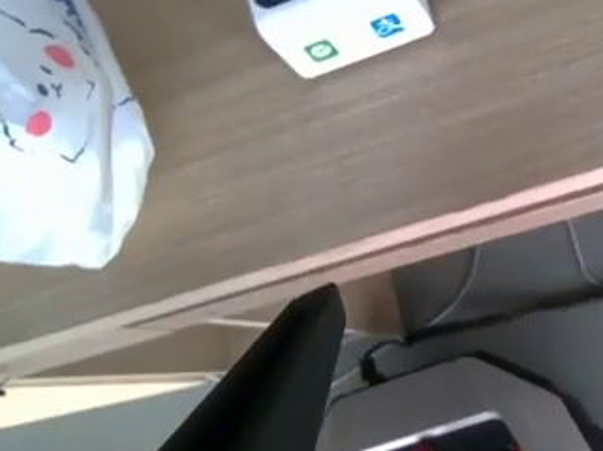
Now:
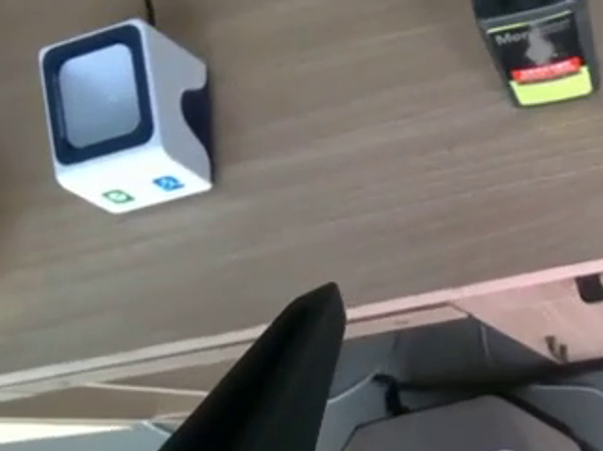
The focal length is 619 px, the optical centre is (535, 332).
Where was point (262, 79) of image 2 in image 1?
out of view
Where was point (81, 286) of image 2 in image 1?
[274, 172]
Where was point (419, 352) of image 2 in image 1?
[509, 269]
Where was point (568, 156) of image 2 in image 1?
out of view
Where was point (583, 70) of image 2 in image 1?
out of view
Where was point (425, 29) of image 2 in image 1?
out of view
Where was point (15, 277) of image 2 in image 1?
[186, 171]
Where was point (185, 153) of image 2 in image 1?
out of view
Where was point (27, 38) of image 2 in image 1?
out of view
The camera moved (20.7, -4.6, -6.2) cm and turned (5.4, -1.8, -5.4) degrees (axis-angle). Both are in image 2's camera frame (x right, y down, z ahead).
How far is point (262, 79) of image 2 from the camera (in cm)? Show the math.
Match in image 1: out of view, so can't triangulate
Estimated depth ~ 48.2 cm
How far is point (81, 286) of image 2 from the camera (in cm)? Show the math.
Match in image 1: (274, 172)
Lens distortion: small
Without the rotation = (274, 172) rotated by (-5.4, 1.8, 5.4) degrees = (315, 212)
Parallax in x = 315 - 81 = 234 px
Pixels from centre = 315 - 535 = -220 px
Depth = (focal length * move right - pixels from centre * move ahead) / parallax = (619 * 20.7 - (-220) * (-6.2)) / 234 = (12813.3 - 1364) / 234 = 11449.3 / 234 = 48.9 cm
